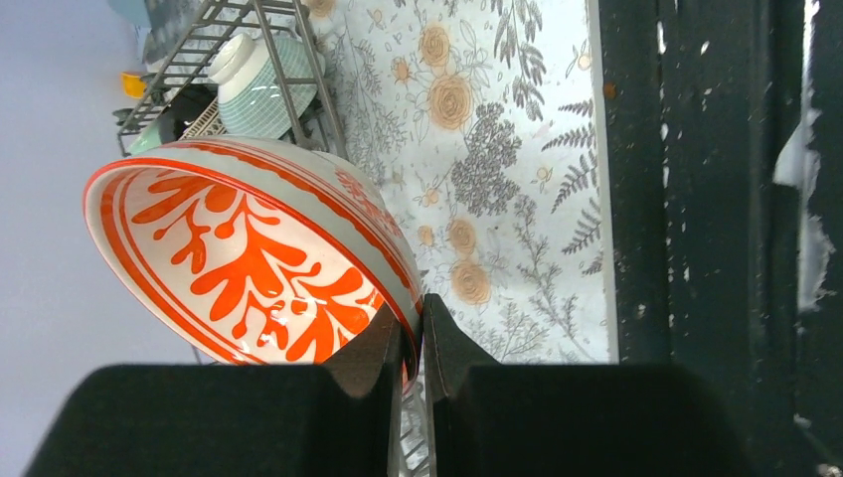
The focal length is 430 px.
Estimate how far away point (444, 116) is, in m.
0.330
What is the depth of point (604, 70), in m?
0.248
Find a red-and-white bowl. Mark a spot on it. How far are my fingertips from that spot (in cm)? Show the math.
Where the fingertips would meet: pixel (417, 297), depth ≈ 14.9 cm
Red-and-white bowl: pixel (247, 234), depth ≈ 17.6 cm
Forward = object depth - fingertip depth = 17.6 - 14.9 = 2.7 cm
Right of the fingertips ≈ -7.1 cm
Down from the fingertips ≈ -2.2 cm
Straight-line distance = √(forward² + right² + down²) = √(2.7² + (-7.1)² + (-2.2)²) = 7.9 cm
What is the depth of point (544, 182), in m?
0.291
